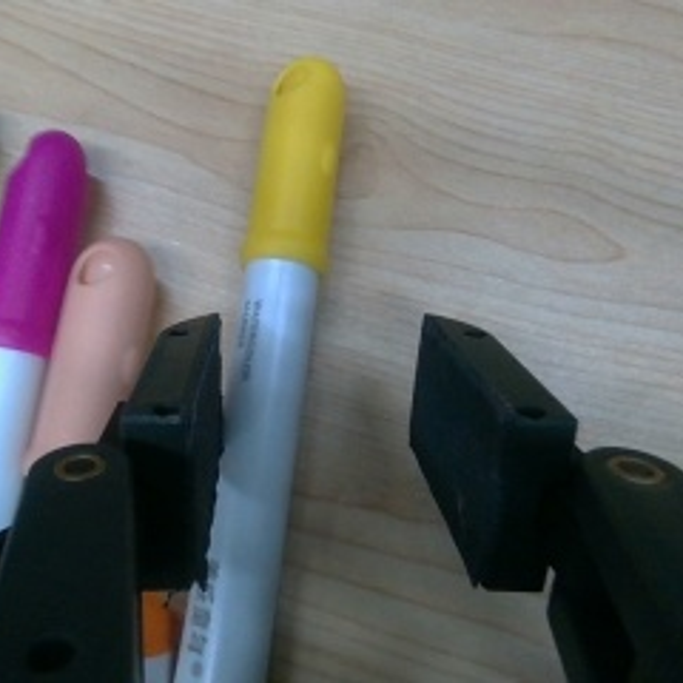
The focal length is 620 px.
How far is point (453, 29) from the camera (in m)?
0.142
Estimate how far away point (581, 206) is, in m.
0.130
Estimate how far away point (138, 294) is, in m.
0.117
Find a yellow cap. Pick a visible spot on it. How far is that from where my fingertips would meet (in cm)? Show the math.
Where the fingertips would meet: at (306, 376), depth ≈ 11.2 cm
Yellow cap: at (303, 132), depth ≈ 12.0 cm
Ahead = object depth − fingertip depth = 12.0 − 11.2 = 0.8 cm
Right of the fingertips ≈ 0.0 cm
Down from the fingertips ≈ -4.7 cm
Total distance = √(ahead² + right² + down²) = √(0.8² + 0.0² + (-4.7)²) = 4.8 cm
